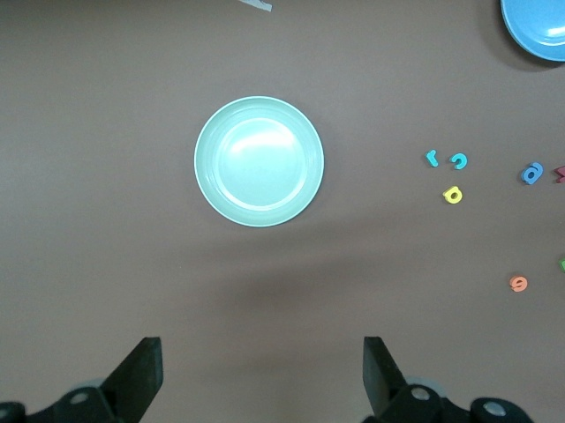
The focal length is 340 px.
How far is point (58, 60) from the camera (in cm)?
52.1
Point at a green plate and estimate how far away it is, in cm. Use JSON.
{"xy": [258, 153], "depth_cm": 53.5}
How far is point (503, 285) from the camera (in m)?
0.578
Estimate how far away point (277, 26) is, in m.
0.515
